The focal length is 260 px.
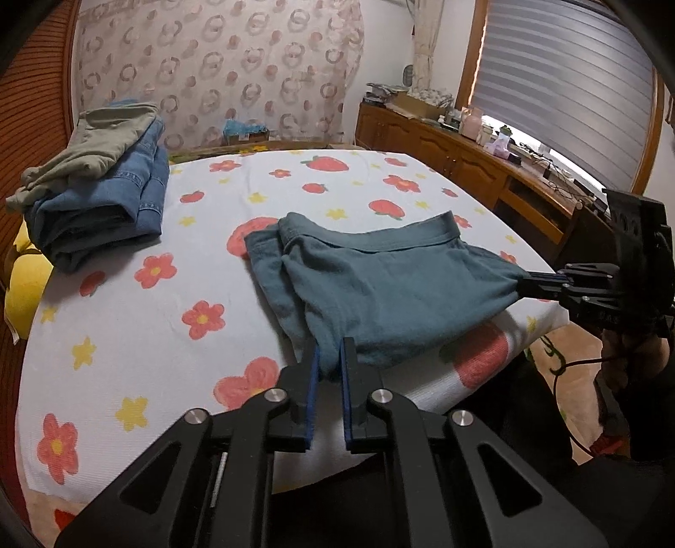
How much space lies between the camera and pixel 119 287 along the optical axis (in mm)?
180

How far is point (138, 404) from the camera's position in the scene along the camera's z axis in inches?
4.69

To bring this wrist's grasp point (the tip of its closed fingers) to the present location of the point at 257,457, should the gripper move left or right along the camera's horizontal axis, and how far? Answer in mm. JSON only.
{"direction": "left", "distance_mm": 17}

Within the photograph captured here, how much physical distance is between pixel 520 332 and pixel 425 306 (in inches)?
5.75

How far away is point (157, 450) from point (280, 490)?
110mm

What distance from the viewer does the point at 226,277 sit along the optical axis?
0.209 metres

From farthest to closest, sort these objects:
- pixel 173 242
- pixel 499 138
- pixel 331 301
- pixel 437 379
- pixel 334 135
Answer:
pixel 334 135, pixel 499 138, pixel 173 242, pixel 437 379, pixel 331 301

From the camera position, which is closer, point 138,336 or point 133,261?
point 138,336

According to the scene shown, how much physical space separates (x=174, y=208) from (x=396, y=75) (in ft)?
8.038

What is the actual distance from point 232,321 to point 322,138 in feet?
7.253

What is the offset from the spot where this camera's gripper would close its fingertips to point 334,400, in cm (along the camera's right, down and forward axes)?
(0.3, 3.7, 1.9)

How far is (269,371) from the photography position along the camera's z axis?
15.8 cm

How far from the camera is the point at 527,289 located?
0.586 ft

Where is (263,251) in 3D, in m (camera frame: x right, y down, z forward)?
(-0.053, -0.026, 0.201)

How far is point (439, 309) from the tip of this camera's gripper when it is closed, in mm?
80

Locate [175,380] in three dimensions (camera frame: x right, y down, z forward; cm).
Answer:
(-10.0, 6.2, 13.9)

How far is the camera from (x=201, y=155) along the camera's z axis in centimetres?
109.4

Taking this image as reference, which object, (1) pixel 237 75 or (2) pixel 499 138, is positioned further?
(1) pixel 237 75

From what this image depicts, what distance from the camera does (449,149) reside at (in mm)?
1354

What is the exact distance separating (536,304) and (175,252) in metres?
0.406

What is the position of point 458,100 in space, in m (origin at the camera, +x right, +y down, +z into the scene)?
(0.989, -1.417, 1.471)

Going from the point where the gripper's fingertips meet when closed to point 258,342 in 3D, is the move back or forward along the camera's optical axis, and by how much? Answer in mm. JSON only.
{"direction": "forward", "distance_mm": 41}

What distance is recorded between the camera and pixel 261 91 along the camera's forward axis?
1.540 m

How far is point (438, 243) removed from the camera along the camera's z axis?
0.684 ft

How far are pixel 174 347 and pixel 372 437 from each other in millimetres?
153

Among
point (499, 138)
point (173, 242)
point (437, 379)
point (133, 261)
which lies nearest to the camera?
point (437, 379)

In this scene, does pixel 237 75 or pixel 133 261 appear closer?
pixel 133 261
